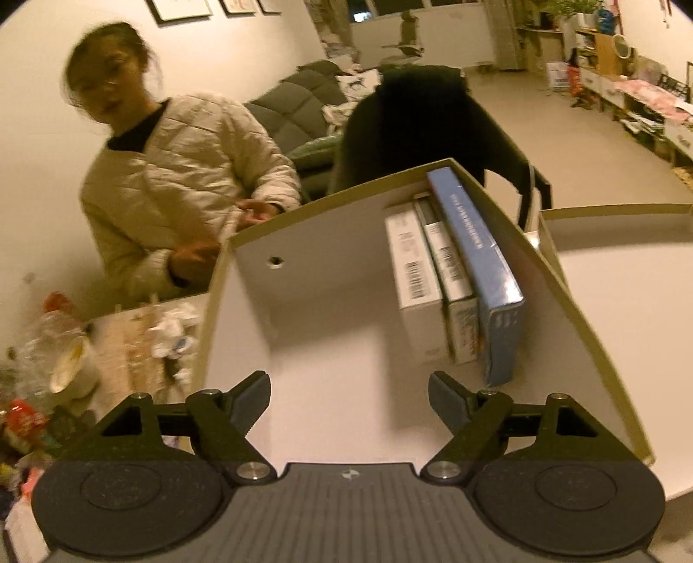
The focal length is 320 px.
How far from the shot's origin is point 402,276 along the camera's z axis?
0.799ft

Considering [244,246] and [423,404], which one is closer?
[423,404]

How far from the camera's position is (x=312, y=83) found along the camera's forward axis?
6.615 feet

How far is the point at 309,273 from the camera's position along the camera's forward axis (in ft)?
1.175

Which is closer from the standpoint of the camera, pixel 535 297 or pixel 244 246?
pixel 535 297

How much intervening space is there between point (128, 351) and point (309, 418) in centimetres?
30.6

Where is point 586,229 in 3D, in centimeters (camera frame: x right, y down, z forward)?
(26.5, -7.7, 28.8)

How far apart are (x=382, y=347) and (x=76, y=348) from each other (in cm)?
54.1

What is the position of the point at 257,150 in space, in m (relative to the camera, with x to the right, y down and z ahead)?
(-0.186, -0.297, 0.582)

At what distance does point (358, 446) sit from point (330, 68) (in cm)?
321.5

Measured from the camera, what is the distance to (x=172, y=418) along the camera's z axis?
73mm

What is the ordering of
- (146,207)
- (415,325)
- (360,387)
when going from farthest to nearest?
(146,207) → (360,387) → (415,325)

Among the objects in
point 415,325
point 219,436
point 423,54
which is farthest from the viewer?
point 423,54

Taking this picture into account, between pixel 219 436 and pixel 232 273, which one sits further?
pixel 232 273

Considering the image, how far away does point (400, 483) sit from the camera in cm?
5.3

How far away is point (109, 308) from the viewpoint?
68.7 centimetres

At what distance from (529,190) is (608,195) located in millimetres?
1281

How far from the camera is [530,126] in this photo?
2.006 metres

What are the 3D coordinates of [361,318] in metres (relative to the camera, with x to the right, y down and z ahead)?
(0.011, 0.021, 0.335)

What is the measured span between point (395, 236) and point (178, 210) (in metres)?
0.452

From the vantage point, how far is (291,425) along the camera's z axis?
28.0 centimetres

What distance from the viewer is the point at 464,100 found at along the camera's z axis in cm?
61.8

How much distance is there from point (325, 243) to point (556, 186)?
1.740 meters
